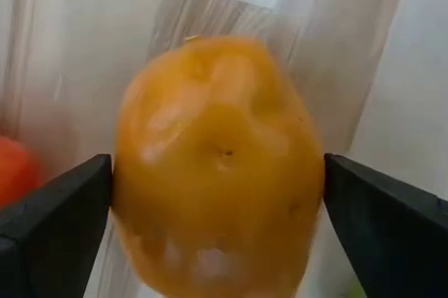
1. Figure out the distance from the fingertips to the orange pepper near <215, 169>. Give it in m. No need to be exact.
0.02 meters.
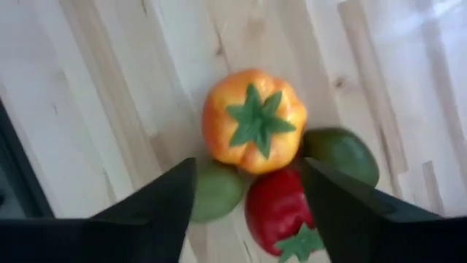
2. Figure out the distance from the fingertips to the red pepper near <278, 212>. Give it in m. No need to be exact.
0.08 meters.
